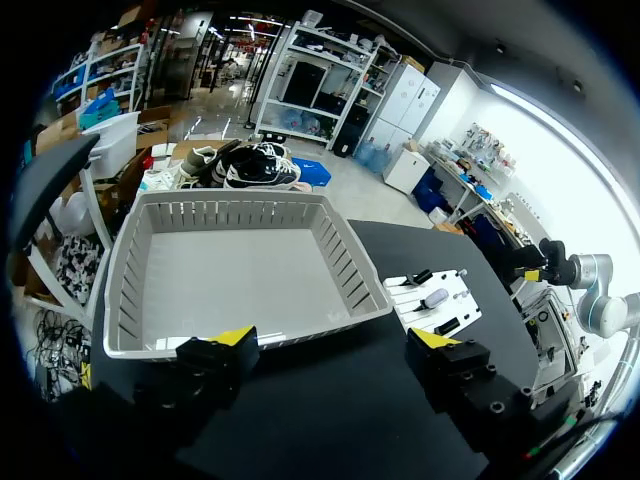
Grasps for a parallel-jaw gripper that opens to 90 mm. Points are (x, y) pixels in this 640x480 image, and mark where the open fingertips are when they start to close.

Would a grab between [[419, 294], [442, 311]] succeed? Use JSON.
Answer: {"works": true}

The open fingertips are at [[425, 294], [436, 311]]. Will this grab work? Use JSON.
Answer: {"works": true}

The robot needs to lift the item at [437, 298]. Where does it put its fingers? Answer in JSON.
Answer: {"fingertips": [[425, 292], [436, 312]]}

